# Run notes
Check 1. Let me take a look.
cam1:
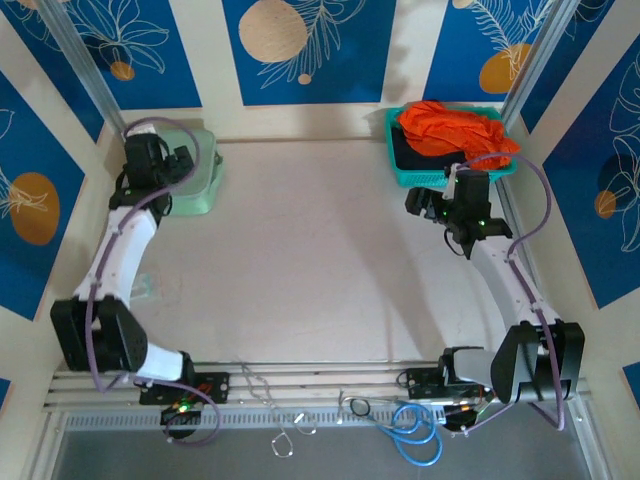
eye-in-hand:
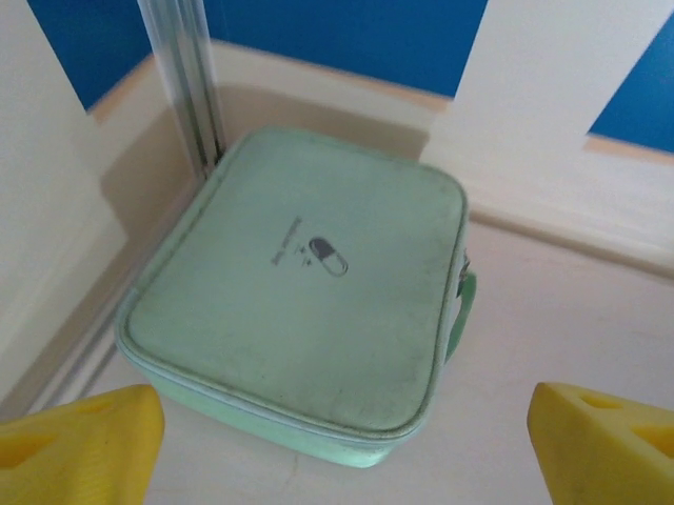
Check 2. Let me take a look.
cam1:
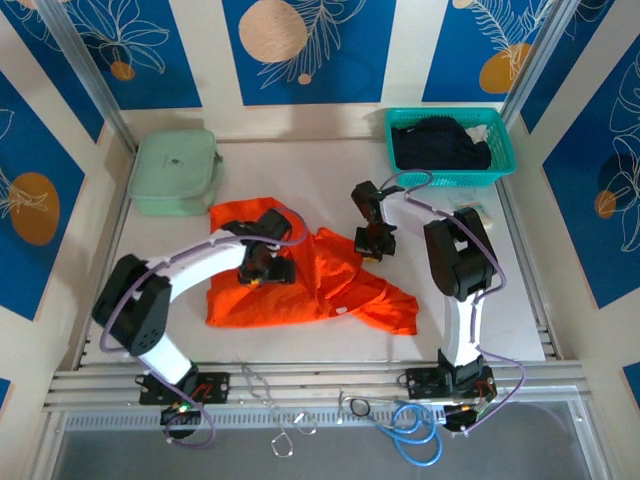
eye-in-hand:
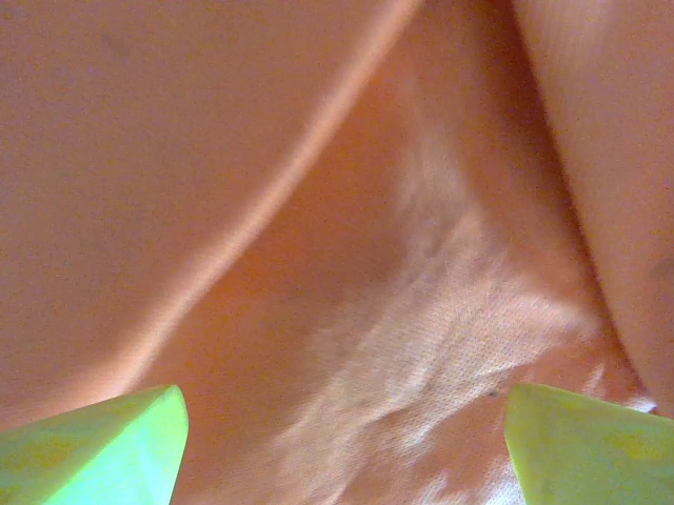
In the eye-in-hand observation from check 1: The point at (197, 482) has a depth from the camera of 309 mm.
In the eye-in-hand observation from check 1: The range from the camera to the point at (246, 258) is 318 mm.
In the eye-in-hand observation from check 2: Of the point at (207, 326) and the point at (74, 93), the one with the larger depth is the point at (207, 326).
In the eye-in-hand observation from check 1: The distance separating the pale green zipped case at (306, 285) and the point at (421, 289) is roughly 87 mm.
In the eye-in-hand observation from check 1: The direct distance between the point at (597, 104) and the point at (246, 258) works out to 319 mm.
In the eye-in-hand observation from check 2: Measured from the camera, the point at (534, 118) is 115 mm away.
